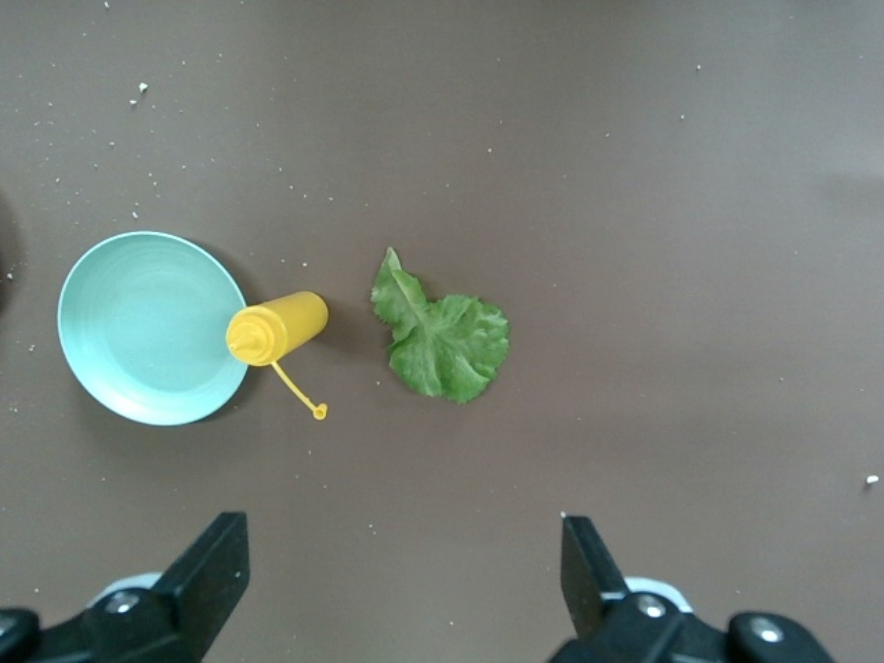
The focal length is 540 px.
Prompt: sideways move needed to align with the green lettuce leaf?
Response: Right by 0.018 m

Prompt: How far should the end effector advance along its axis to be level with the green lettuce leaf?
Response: Approximately 0.384 m

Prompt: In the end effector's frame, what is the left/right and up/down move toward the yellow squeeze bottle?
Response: Left by 0.121 m, up by 0.034 m

